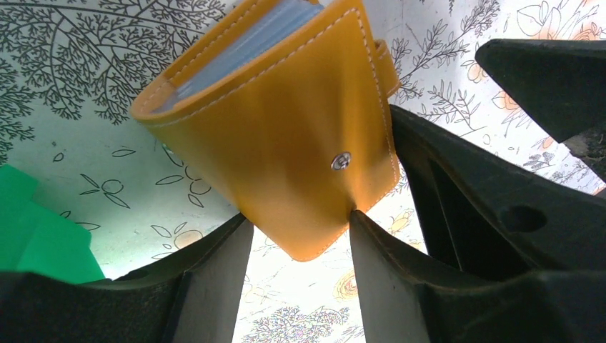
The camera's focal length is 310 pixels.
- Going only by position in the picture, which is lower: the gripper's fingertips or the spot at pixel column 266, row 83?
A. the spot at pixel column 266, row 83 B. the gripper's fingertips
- B.
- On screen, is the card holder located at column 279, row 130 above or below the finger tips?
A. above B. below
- A.
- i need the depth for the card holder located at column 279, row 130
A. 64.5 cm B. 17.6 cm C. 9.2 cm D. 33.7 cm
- C.
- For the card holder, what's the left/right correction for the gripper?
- left: 0.5 cm
